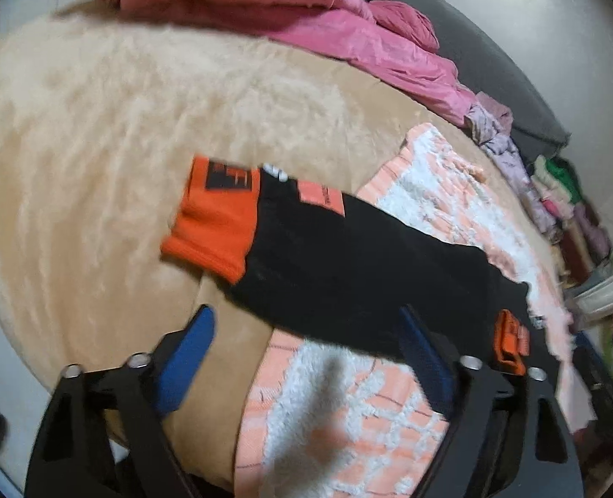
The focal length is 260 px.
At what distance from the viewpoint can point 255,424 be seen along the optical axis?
4.70 inches

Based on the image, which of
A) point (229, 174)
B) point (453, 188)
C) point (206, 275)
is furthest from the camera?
point (453, 188)

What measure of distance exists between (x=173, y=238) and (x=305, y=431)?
0.137 m

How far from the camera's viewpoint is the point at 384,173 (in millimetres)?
280

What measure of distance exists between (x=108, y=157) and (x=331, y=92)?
34.3 centimetres

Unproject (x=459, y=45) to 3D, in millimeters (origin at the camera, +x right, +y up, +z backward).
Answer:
(1105, 1441, -1187)

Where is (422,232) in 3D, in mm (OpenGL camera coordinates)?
(124, 17, -259)

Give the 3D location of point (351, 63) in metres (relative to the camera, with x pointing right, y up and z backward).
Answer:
(0.116, 0.470, -0.532)

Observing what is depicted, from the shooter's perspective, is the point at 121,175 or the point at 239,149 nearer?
the point at 121,175

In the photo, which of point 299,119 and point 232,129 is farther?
point 299,119

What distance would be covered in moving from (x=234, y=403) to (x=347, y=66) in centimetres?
67.6

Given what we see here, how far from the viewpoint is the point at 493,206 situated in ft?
1.631

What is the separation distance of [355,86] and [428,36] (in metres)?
1.300

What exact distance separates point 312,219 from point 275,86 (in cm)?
22.9

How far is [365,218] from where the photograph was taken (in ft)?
0.722

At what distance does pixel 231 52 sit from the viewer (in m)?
0.307

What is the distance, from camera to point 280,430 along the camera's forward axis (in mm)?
122

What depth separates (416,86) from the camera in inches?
24.06

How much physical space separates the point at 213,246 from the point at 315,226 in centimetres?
7.6

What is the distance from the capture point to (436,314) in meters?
0.206

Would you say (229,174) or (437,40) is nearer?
(229,174)

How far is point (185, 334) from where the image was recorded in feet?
0.281

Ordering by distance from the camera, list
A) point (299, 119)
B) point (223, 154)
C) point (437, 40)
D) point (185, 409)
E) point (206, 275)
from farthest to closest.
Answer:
point (437, 40) → point (299, 119) → point (223, 154) → point (206, 275) → point (185, 409)
